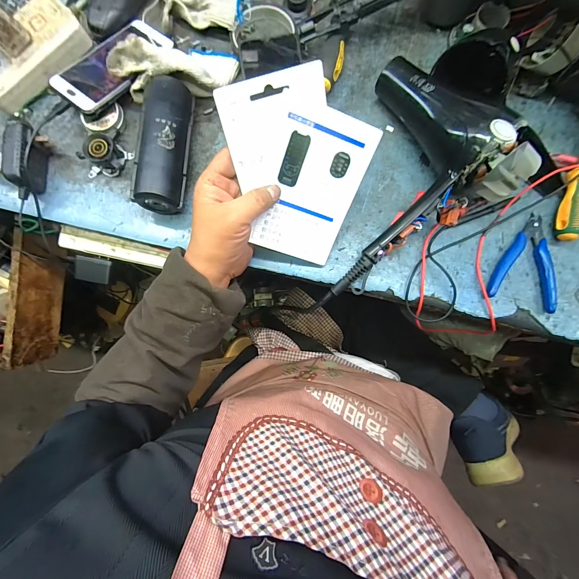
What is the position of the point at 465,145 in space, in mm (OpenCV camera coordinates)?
(185, -151, 325)

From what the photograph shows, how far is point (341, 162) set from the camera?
31.8 cm

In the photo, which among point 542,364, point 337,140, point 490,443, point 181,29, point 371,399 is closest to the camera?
point 337,140

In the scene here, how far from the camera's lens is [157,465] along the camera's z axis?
0.602 ft

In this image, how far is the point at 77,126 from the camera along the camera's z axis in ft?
1.321

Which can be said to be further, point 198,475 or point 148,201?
point 148,201

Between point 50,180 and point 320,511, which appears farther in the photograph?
point 50,180

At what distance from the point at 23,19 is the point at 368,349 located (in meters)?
0.685

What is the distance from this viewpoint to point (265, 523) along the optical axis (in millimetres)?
151

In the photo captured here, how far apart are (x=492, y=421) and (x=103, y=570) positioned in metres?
0.620

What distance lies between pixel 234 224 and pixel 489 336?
87.1 cm

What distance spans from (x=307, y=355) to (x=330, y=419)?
0.687 feet

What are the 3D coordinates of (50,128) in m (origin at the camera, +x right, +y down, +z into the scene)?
(-0.320, -0.214, 0.401)

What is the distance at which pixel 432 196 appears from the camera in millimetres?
338

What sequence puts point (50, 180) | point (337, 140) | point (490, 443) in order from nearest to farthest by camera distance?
point (337, 140)
point (50, 180)
point (490, 443)

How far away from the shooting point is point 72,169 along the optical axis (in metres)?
0.389

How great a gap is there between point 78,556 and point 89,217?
1.200 ft

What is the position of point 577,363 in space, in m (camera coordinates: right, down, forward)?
(0.410, 0.107, 0.422)

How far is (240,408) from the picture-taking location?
0.251 m

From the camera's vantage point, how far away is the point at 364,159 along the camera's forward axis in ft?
1.041

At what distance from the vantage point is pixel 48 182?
0.383 meters

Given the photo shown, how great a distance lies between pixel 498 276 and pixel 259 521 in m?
0.367

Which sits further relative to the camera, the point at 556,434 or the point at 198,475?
the point at 556,434
